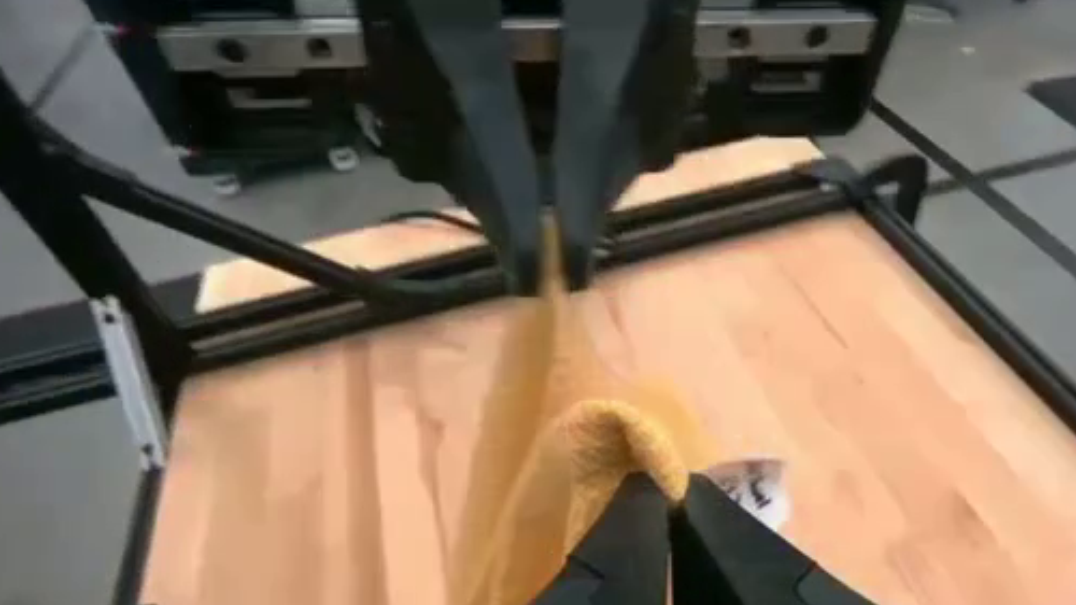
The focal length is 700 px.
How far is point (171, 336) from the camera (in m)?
0.647
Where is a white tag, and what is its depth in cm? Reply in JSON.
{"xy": [745, 479], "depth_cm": 53.1}
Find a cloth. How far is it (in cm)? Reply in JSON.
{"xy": [631, 438], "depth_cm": 10.5}
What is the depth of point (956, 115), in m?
2.498
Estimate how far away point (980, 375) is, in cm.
58.6
